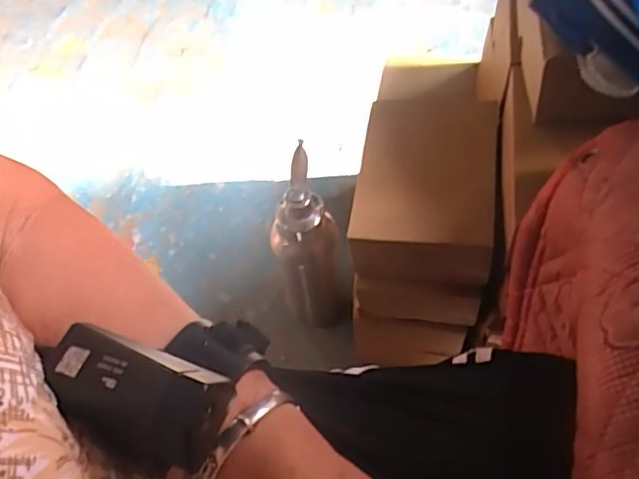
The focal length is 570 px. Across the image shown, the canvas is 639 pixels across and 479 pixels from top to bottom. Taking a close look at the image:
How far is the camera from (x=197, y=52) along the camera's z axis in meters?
1.211

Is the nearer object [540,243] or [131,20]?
[540,243]

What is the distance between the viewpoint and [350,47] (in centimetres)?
132.7

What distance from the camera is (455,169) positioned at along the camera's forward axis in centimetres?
54.3

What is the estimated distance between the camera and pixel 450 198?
1.736 ft

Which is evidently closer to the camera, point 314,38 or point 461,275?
point 461,275

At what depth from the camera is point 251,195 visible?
38.59 inches

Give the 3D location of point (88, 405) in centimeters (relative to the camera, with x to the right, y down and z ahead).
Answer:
(-8.0, 5.8, 19.5)

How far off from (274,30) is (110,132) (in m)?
0.444

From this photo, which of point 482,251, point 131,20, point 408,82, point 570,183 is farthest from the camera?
point 131,20

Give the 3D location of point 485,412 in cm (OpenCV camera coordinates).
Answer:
(9.8, 10.2, 33.7)

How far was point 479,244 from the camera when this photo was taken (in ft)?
1.645

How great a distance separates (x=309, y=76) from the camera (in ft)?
4.425

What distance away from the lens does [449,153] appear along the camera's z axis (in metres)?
0.553

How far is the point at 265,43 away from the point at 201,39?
0.162m

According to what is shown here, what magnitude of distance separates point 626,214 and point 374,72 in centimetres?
107.7

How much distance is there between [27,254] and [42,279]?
1.4 centimetres

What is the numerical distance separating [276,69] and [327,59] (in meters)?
0.127

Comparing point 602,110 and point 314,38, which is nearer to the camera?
point 602,110

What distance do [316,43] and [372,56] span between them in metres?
0.136

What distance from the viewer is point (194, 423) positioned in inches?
7.56

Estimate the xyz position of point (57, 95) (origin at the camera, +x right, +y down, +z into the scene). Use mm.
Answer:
(-578, -318, 1244)

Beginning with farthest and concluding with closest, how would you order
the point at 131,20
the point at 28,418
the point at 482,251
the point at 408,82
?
1. the point at 131,20
2. the point at 408,82
3. the point at 482,251
4. the point at 28,418
